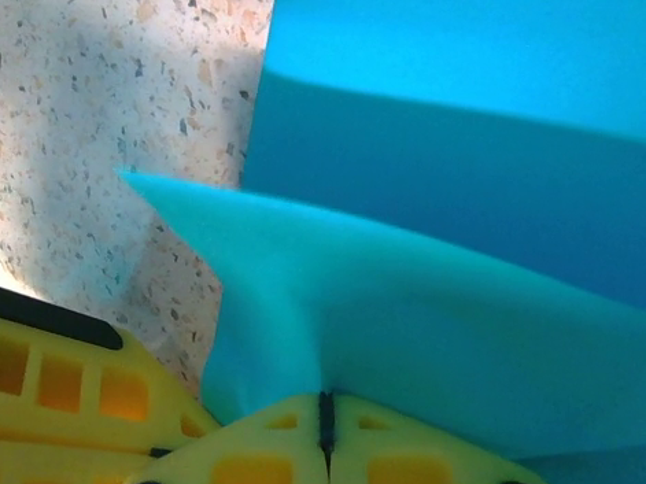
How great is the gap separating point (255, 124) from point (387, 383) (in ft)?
0.160

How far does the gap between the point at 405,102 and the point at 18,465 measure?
0.078 meters

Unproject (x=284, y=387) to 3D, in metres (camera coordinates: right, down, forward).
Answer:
(-0.007, 0.027, 0.100)

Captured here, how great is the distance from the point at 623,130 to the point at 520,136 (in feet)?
0.038

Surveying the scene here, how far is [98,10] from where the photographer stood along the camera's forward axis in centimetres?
11.2

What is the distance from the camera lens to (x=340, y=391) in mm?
92

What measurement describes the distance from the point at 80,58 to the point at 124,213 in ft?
0.120

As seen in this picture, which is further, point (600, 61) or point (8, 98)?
point (8, 98)

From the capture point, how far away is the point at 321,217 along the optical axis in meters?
0.086

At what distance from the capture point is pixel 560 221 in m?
0.066

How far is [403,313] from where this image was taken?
0.081 metres

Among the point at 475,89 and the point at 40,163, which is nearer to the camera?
the point at 475,89

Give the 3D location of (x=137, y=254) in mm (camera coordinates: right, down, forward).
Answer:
(-42, 3, 121)

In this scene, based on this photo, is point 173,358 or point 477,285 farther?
point 173,358

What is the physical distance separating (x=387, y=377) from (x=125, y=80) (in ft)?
0.263

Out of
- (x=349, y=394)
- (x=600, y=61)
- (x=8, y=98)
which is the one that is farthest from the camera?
(x=8, y=98)

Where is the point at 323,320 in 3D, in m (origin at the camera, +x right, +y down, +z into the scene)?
(0.000, 0.013, 0.090)

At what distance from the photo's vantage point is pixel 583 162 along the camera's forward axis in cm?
6.4

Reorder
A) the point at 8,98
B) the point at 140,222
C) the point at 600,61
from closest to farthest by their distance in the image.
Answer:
the point at 600,61, the point at 140,222, the point at 8,98

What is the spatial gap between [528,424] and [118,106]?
0.099 metres

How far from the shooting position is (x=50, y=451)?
8.4 cm

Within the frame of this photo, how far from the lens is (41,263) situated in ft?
0.484

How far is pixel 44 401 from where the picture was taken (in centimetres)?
9.7
